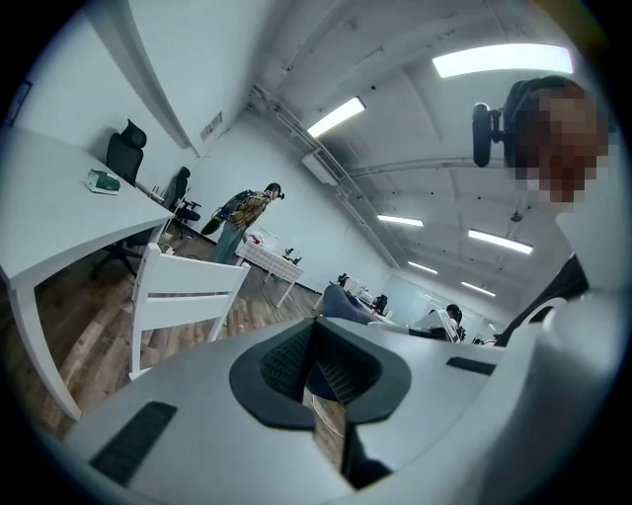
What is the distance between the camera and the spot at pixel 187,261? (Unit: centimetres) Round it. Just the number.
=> 30
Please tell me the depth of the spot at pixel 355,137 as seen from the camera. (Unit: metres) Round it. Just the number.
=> 2.39
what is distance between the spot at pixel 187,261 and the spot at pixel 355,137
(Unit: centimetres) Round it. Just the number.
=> 318
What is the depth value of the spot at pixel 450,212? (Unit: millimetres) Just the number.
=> 2664
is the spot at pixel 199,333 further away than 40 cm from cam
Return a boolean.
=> True
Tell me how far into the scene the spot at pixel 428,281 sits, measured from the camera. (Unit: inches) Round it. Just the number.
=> 189
